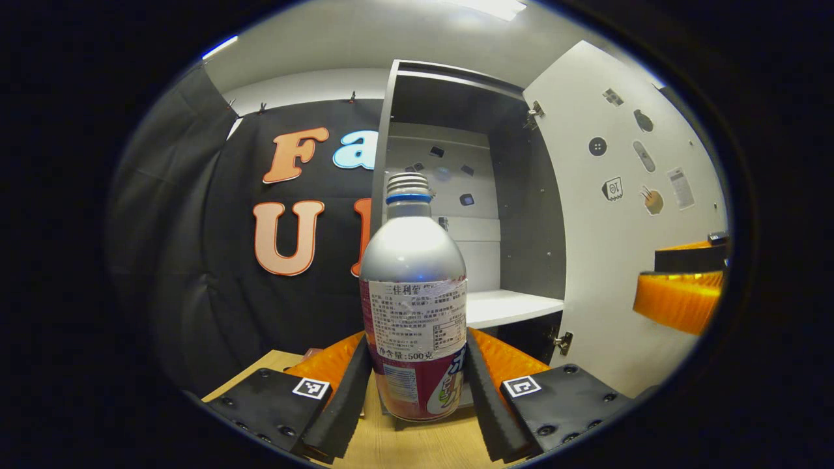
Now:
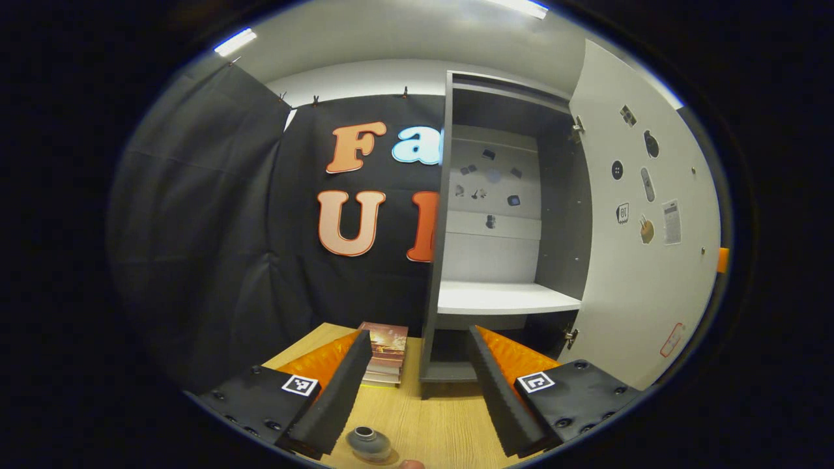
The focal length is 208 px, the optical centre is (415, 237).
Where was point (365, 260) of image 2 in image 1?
[306, 279]
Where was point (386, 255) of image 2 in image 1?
[327, 272]
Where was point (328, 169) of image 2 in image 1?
[265, 179]
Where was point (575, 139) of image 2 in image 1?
[530, 126]
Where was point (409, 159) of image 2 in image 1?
[351, 165]
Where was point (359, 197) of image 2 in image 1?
[296, 208]
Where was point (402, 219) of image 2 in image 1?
[343, 230]
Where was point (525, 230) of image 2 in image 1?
[482, 232]
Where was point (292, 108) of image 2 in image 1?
[238, 116]
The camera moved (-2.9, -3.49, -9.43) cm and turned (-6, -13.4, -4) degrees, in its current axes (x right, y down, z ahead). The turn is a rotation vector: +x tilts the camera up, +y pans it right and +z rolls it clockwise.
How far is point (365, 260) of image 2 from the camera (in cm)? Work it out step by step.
In image 1: (306, 279)
Lens distortion: too large to triangulate
Depth: about 83.3 cm
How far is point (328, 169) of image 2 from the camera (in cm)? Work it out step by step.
In image 1: (265, 179)
Lens distortion: too large to triangulate
Depth: about 87.3 cm
